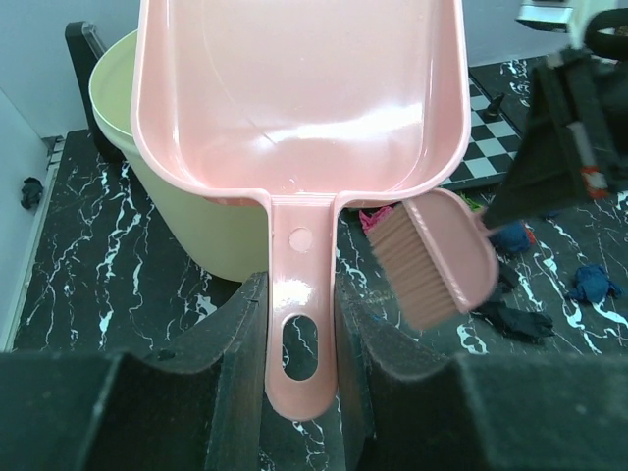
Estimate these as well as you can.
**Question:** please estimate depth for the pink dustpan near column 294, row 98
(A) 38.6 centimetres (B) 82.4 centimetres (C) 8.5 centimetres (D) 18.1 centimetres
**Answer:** (D)

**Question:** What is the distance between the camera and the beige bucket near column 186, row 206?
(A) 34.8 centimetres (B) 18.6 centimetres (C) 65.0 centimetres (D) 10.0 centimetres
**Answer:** (A)

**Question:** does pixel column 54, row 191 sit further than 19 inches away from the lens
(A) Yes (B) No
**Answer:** (A)

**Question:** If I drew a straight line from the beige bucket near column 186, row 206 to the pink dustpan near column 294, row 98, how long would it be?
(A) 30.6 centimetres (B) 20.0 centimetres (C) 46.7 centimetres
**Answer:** (B)

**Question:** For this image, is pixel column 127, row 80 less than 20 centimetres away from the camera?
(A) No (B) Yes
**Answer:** (A)

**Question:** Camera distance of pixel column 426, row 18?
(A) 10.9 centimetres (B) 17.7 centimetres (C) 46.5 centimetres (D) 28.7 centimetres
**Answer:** (B)

